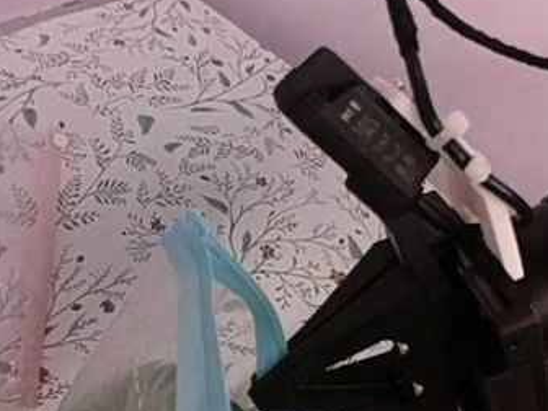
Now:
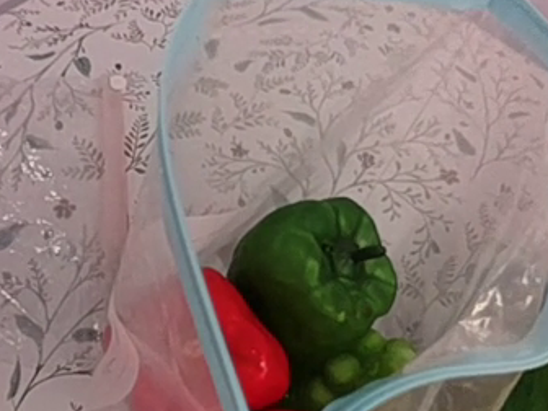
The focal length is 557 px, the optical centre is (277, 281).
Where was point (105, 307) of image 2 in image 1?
[22, 345]
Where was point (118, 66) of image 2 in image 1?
[61, 124]
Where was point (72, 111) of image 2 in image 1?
[14, 158]
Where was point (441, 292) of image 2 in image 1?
hidden
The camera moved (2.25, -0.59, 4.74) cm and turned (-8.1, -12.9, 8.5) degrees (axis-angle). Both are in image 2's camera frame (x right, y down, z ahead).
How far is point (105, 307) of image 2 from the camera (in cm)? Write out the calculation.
Same point in image 1: (22, 345)
Lens distortion: too large to triangulate
Estimated depth ≈ 35.0 cm
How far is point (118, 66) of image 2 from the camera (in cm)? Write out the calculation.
Same point in image 1: (61, 124)
Lens distortion: too large to triangulate
Estimated depth ≈ 45.5 cm
